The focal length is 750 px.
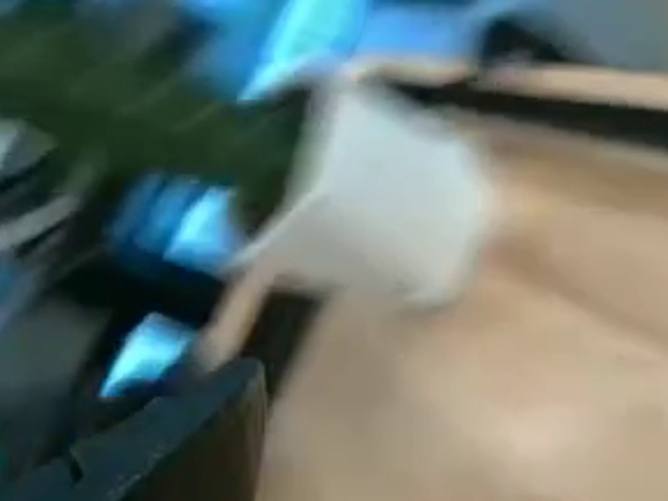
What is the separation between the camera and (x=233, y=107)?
459 millimetres

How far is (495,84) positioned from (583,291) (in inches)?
6.95

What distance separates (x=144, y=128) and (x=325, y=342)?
9.26 inches

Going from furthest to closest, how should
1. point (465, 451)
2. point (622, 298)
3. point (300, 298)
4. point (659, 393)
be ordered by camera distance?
point (300, 298)
point (465, 451)
point (622, 298)
point (659, 393)

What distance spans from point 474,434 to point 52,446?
33.2 cm

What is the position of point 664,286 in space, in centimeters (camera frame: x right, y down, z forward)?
(15.9, 1.7, 34.6)

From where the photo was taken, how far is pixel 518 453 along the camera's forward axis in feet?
1.267

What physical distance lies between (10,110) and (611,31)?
160.2 centimetres

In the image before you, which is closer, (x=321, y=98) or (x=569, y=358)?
(x=569, y=358)

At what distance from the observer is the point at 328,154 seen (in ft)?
1.435

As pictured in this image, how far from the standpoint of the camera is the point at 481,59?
20.74 inches

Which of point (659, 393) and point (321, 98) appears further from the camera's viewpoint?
point (321, 98)

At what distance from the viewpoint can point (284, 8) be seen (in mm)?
2791

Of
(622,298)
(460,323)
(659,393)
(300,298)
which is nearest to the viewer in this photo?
(659,393)

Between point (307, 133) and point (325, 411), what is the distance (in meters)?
0.211

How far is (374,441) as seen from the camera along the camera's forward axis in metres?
0.489

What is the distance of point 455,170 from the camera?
1.690 feet

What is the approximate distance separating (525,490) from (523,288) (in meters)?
0.114

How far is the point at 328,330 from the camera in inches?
23.22

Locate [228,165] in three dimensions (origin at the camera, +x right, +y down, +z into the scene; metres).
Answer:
(-0.058, -0.048, 0.440)

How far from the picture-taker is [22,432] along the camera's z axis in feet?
1.911

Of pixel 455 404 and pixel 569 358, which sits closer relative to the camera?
pixel 569 358

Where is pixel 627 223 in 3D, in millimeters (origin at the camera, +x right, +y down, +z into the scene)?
(153, -14, 378)
